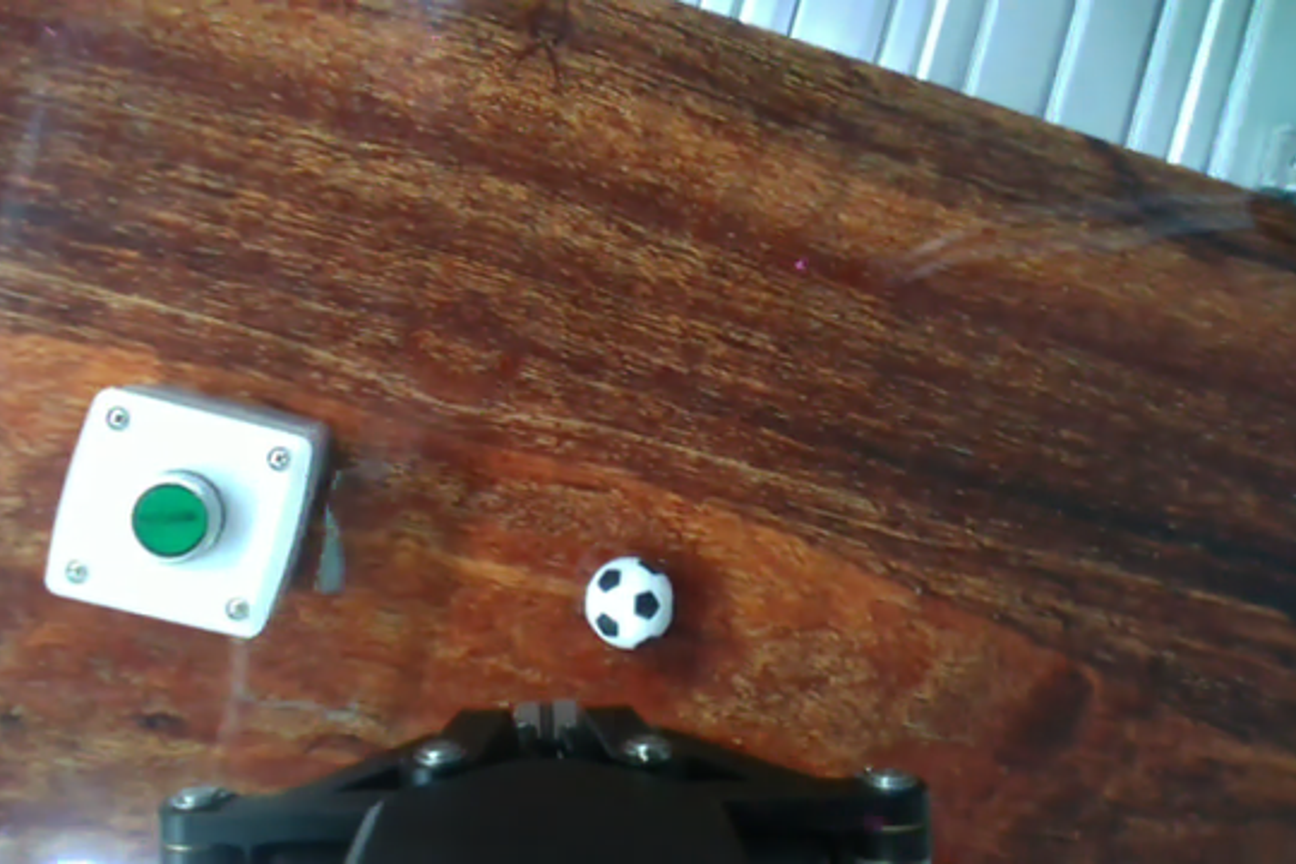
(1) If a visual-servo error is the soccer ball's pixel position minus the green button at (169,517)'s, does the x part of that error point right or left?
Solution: right
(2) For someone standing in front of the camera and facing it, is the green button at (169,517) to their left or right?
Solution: right
